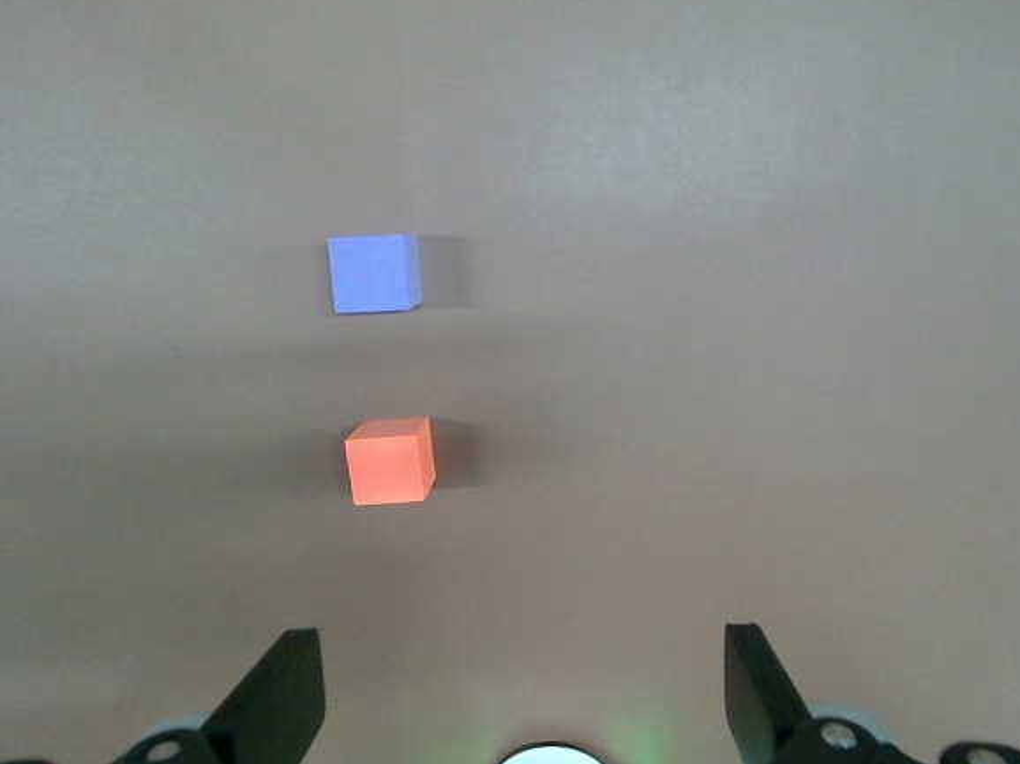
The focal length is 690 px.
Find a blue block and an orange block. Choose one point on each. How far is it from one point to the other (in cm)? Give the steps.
Blue block: pixel (375, 270), depth ~ 55.2 cm
Orange block: pixel (390, 457), depth ~ 58.9 cm
Gap across the image ~ 15.5 cm
Depth gap = 58.9 - 55.2 = 3.7 cm
Total distance = sqrt(gap across the image**2 + depth gap**2) = sqrt(15.5**2 + 3.7**2) = 15.9 cm
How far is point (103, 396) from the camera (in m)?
0.63
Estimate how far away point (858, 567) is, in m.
0.69
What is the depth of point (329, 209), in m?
0.60
